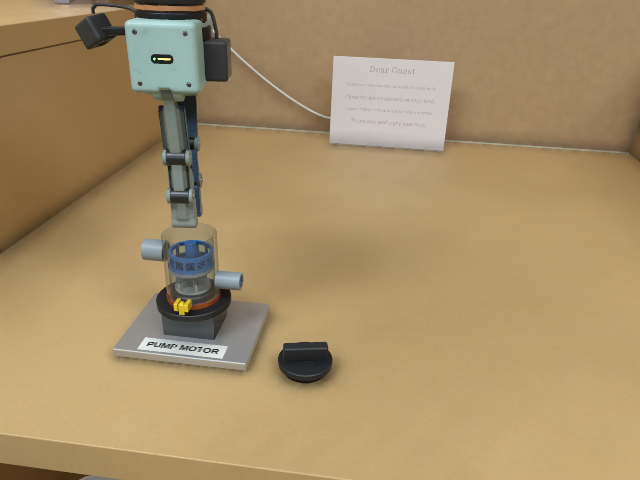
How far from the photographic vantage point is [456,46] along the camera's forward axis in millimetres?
1343

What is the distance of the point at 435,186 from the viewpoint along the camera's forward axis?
3.714 ft

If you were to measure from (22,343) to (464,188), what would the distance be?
0.839 m

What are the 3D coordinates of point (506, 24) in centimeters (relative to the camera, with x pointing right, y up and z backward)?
(44.3, 51.2, -130.8)

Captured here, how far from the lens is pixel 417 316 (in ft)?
2.298

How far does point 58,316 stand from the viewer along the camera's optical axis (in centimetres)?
67.4

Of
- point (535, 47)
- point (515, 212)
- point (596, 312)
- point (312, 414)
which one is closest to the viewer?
point (312, 414)

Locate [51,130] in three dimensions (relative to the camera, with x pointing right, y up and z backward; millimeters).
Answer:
(-445, 182, -913)

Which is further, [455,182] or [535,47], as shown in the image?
[535,47]

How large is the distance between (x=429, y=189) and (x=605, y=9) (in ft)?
2.064

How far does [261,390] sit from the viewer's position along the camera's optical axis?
1.864ft

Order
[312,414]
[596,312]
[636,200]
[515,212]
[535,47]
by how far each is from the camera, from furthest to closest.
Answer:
[535,47] → [636,200] → [515,212] → [596,312] → [312,414]

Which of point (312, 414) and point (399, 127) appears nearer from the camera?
point (312, 414)

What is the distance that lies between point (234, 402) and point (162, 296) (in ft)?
0.510

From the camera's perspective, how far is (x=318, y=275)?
786mm

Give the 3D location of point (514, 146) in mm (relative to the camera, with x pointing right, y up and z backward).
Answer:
(501, 241, -1419)

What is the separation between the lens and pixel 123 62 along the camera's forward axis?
1136mm

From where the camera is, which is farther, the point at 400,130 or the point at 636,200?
the point at 400,130

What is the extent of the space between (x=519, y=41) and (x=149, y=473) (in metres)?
1.243

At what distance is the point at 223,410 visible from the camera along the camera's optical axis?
1.774ft

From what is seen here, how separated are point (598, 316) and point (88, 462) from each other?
62.0cm

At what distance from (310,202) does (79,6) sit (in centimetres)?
64.6

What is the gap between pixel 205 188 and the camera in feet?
3.539
